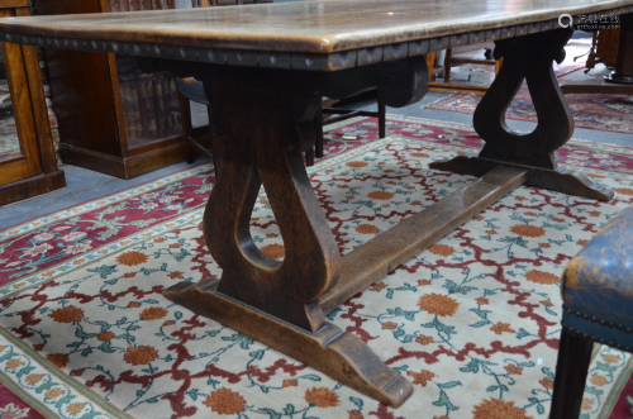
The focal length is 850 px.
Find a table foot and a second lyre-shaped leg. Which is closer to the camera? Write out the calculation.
Table foot: at (300, 341), depth ≈ 214.7 cm
Second lyre-shaped leg: at (548, 117), depth ≈ 312.2 cm
Comparison: 214.7 < 312.2
Closer: table foot
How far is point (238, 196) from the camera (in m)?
2.16
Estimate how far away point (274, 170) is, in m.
2.07
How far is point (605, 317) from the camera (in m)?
1.71
